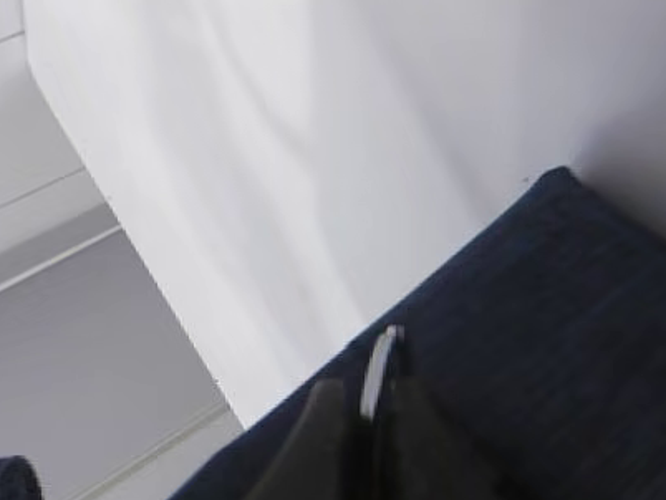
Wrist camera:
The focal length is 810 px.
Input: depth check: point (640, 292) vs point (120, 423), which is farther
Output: point (120, 423)
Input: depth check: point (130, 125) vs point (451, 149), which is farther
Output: point (130, 125)
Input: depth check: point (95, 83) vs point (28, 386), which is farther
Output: point (28, 386)
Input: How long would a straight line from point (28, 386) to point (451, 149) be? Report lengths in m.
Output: 1.06
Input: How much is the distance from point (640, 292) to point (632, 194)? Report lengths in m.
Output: 0.05
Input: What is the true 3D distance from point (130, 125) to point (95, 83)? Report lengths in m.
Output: 0.05
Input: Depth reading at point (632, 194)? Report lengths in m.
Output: 0.21
